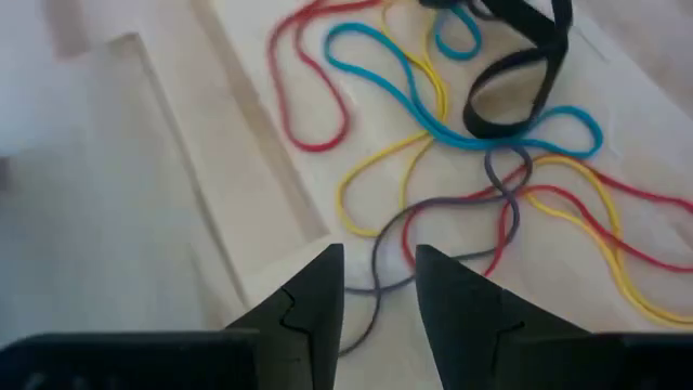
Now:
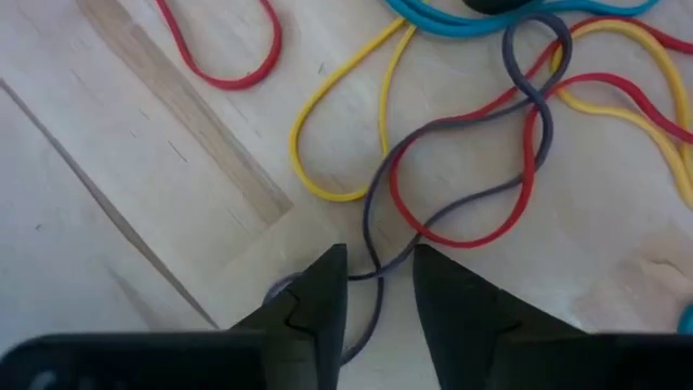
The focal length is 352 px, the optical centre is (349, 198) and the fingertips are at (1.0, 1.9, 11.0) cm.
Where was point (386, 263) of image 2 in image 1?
[384, 286]
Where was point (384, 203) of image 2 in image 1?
[393, 245]
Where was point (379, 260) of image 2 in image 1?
[379, 281]
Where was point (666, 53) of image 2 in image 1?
[601, 184]
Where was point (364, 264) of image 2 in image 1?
[368, 283]
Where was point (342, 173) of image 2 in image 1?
[367, 218]
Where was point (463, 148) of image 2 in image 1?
[458, 221]
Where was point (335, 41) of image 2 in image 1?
[380, 136]
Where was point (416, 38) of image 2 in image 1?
[433, 144]
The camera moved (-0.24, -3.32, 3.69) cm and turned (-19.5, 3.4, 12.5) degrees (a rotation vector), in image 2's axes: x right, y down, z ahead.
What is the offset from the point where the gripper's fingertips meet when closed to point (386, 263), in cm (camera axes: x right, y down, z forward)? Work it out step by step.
Match in image 1: (384, 286)
Lens distortion: small
With the camera's turn undone = (384, 286) rotated by (19.5, -3.4, -12.5) degrees = (367, 158)
Disparity in y = 158 - 263 = -105 px
Pixels from centre = 158 - 198 = -40 px
Depth = (focal length * move down - pixels from centre * move ahead) / disparity = (352 * (-3.32) - (-40) * 3.69) / (-105) = (-1168.64 - (-147.6)) / (-105) = -1021.04 / (-105) = 9.7 cm
Right of the camera = (x - centre x) * depth / focal length = (386 - 349) * 9.7 / 352 = 1.0 cm
Down from the camera = (y - centre y) * depth / focal length = (263 - 198) * 9.7 / 352 = 1.8 cm
From the fingertips = (right, down, depth) - fingertips = (1.0, 1.8, 9.7) - (1.0, 1.9, 11.0) = (0.0, -0.1, -1.3) cm
Would closing now pinch that exact spot? yes
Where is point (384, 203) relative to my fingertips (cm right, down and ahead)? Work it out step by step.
Match in image 1: (393, 245)
Lens distortion: small
With the camera's turn undone = (393, 245) rotated by (19.5, -3.4, -12.5) degrees = (368, 116)
Disparity in y = 116 - 203 = -87 px
Pixels from centre = 116 - 198 = -82 px
Depth = (focal length * move down - pixels from centre * move ahead) / disparity = (352 * (-3.32) - (-82) * 3.69) / (-87) = (-1168.64 - (-302.58)) / (-87) = -866.06 / (-87) = 10.0 cm
Right of the camera = (x - centre x) * depth / focal length = (384 - 349) * 10.0 / 352 = 1.0 cm
Down from the camera = (y - centre y) * depth / focal length = (203 - 198) * 10.0 / 352 = 0.1 cm
From the fingertips = (right, down, depth) - fingertips = (1.0, 0.1, 10.0) - (1.0, 1.9, 11.0) = (0.0, -1.8, -1.0) cm
Would closing now pinch that exact spot? no
